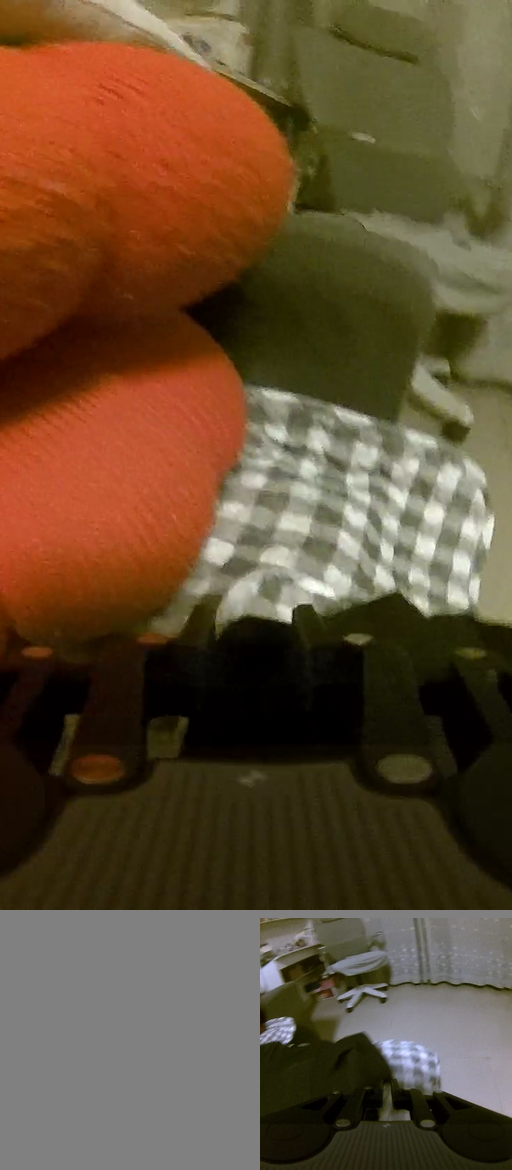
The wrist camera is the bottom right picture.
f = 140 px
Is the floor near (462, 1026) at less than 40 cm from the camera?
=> nope
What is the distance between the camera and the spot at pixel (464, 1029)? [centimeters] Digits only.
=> 94.1
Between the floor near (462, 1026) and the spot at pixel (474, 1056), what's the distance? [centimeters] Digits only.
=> 29.7
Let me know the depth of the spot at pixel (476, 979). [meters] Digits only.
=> 1.263
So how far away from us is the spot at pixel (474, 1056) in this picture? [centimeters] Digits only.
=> 76.3
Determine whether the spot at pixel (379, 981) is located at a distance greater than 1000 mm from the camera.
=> yep
